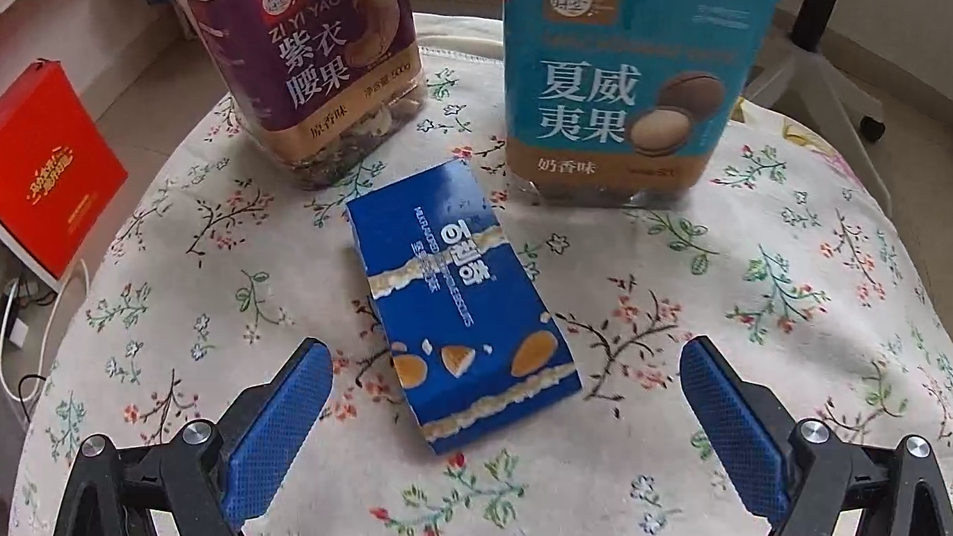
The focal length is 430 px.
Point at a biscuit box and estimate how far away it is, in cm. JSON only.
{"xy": [479, 352], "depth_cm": 13.4}
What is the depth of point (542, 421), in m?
0.141
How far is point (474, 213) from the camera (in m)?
0.164
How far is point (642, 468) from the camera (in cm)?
13.1
